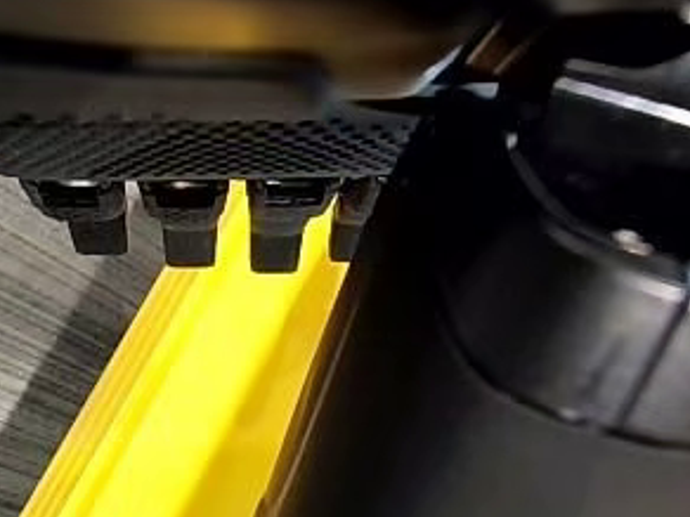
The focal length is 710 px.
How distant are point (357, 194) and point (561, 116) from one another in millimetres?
94

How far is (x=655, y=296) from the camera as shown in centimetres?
5.5

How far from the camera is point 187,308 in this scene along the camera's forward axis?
45.3 cm

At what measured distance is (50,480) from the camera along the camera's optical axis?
0.454 meters

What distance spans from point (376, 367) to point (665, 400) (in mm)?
22

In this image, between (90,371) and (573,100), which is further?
(90,371)

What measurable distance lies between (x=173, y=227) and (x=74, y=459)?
0.337 meters

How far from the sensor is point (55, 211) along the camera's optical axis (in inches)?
5.27

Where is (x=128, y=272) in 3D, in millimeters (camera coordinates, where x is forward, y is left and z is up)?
(629, 196, -12)

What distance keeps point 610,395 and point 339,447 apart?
2.2 cm

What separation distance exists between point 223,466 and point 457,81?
18.47 inches

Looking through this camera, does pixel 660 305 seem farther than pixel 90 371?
No

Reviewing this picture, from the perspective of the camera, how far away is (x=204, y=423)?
477 millimetres

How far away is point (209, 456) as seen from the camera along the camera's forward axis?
48.6 cm

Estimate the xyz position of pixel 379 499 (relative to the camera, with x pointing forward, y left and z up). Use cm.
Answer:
(6.1, -0.3, -2.1)

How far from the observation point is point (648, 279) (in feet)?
0.178

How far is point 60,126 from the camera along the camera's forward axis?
0.081 metres

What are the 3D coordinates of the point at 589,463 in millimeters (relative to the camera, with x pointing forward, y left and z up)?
(59, -19, -16)

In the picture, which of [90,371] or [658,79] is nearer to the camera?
[658,79]

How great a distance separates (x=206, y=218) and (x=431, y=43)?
0.393 ft

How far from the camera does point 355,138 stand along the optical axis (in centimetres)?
9.0
